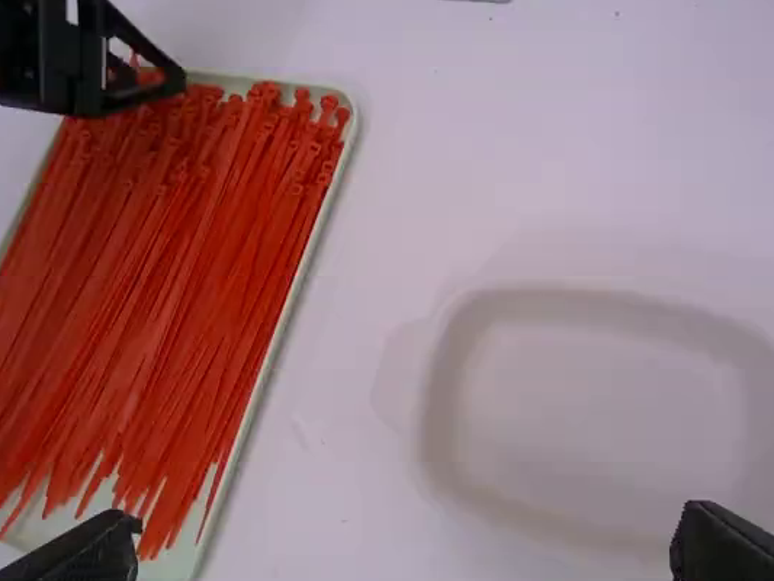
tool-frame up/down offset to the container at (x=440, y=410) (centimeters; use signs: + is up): -11.7
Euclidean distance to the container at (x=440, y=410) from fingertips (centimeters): 24.3
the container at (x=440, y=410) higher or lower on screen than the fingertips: higher
